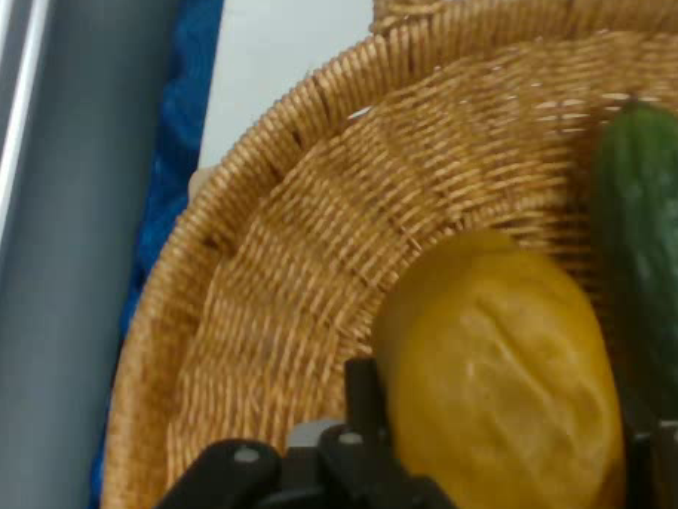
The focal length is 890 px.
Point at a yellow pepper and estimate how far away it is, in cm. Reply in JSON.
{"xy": [488, 347], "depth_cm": 15.3}
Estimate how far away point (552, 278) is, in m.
0.17
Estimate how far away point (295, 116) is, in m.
0.26
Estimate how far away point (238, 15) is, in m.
0.37
